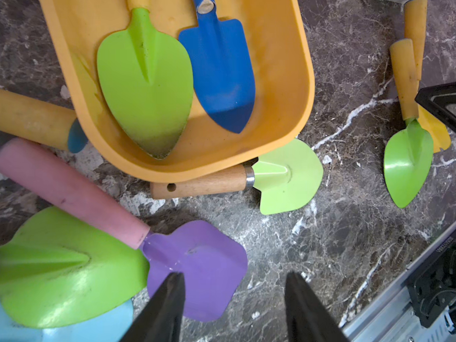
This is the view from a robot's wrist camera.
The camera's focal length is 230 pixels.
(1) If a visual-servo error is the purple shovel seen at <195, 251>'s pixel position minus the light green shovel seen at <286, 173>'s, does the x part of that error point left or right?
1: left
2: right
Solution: 1
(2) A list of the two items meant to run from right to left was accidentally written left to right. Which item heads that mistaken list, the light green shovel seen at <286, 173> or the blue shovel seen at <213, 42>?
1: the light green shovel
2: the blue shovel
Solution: 2
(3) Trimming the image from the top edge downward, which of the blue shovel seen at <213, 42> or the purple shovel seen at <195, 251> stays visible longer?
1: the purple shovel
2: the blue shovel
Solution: 1
